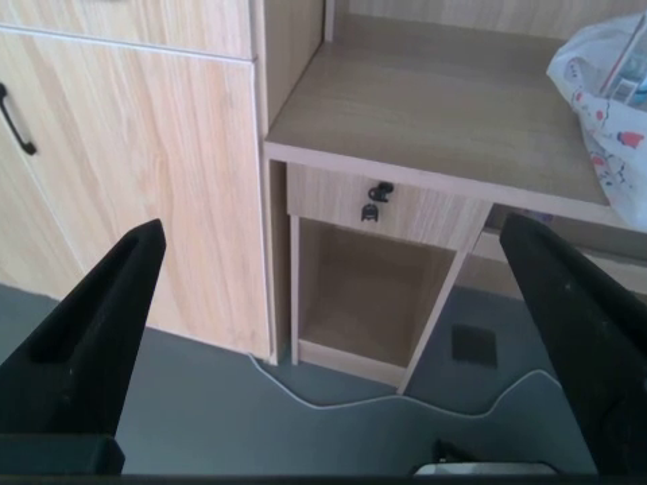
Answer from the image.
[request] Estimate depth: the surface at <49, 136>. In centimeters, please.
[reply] The z-distance from the camera to the surface at <49, 136> is 64.7 cm.
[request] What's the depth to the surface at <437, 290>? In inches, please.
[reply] The depth of the surface at <437, 290> is 29.8 in.
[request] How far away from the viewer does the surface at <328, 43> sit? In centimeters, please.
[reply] Relative to the camera, the surface at <328, 43> sits at a depth of 73.5 cm.
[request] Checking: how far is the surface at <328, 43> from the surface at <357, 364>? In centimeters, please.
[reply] A straight line from the surface at <328, 43> to the surface at <357, 364> would be 63.2 cm long.
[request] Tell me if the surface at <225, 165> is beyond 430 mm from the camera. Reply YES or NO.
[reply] YES
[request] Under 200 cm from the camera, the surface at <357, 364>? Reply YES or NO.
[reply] YES
